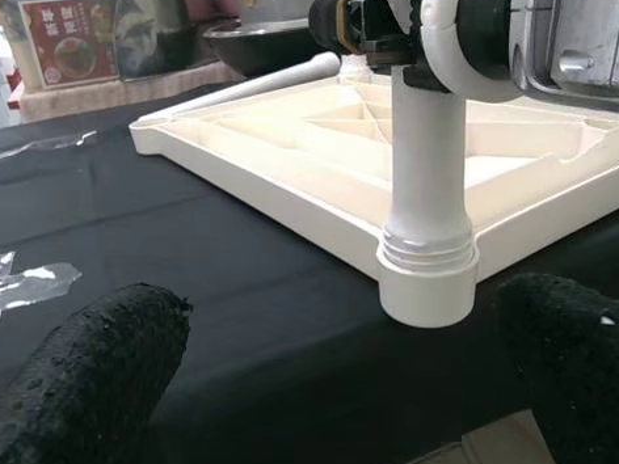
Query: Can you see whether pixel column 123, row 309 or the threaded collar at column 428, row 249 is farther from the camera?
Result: the threaded collar at column 428, row 249
